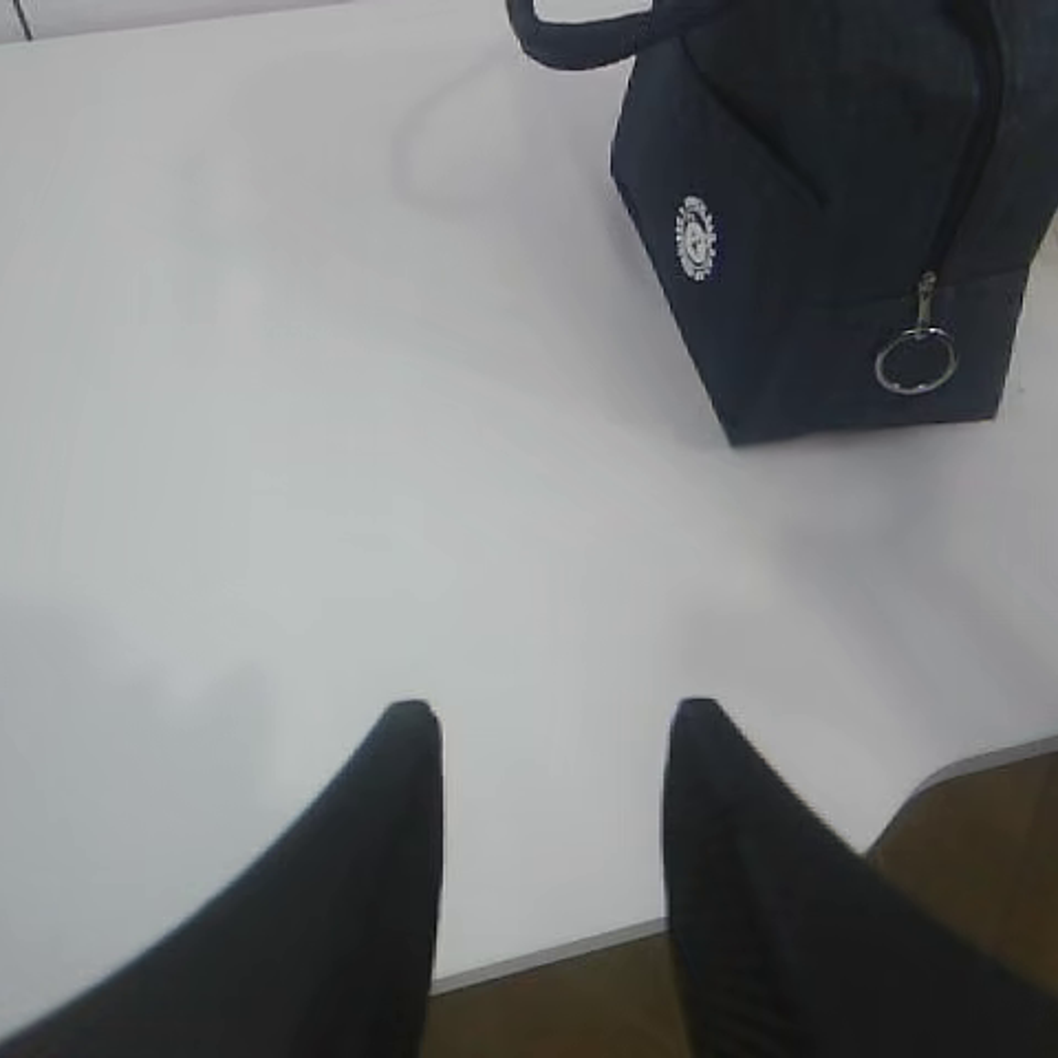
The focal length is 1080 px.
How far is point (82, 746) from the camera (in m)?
0.344
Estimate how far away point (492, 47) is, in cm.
57.8
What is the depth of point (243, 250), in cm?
48.1
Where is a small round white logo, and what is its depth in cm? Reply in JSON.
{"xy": [699, 241], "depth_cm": 40.7}
